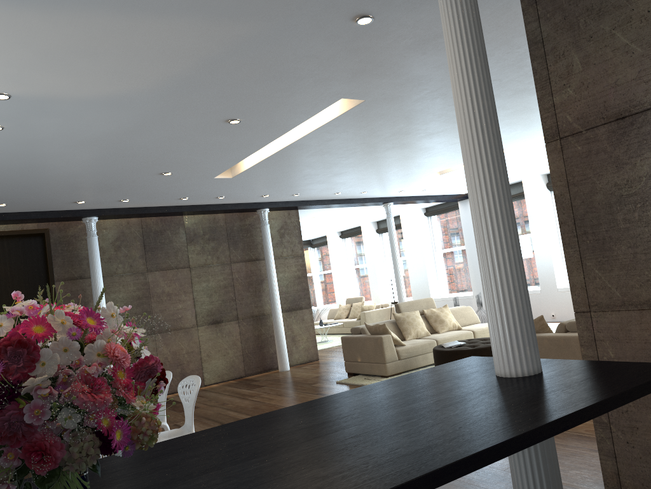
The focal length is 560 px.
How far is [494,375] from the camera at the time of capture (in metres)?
2.24

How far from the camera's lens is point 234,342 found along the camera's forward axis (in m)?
9.80

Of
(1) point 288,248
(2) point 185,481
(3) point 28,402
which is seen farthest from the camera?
(1) point 288,248

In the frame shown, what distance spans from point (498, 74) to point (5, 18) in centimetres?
377

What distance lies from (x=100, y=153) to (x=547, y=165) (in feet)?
26.3

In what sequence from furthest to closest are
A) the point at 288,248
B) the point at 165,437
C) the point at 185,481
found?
the point at 288,248 > the point at 165,437 > the point at 185,481

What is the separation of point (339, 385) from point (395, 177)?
3.62 metres

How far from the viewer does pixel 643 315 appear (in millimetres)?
2957

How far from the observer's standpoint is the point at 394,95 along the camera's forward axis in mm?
5111

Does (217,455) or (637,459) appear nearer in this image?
(217,455)

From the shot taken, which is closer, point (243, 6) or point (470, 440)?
point (470, 440)

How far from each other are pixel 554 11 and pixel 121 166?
15.4 feet

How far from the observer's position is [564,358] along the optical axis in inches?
213

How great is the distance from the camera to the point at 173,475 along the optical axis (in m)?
1.51

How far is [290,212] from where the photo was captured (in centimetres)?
1078

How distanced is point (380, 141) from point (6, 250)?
573 cm

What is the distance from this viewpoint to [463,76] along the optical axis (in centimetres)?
225

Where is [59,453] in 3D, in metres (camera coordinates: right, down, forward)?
(-0.58, 0.45, 1.22)

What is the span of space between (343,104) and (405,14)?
1896mm

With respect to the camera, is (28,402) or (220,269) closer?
(28,402)

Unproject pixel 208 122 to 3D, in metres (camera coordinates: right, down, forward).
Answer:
(-1.06, -1.11, 5.14)

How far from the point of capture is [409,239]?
14.8 metres

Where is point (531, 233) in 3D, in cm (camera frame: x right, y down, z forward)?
(428, -22, 1169)
